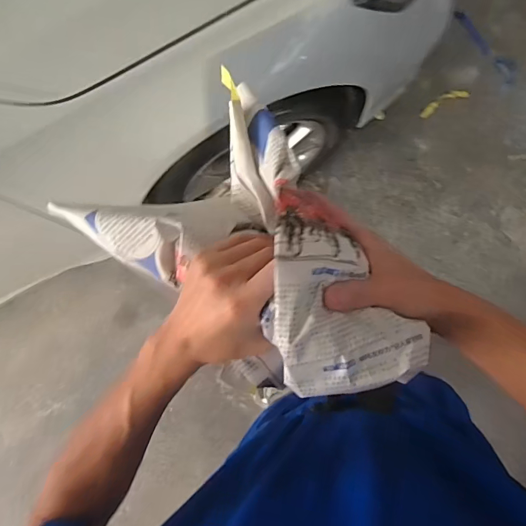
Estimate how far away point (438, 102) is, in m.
1.504
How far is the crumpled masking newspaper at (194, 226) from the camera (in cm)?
33.4
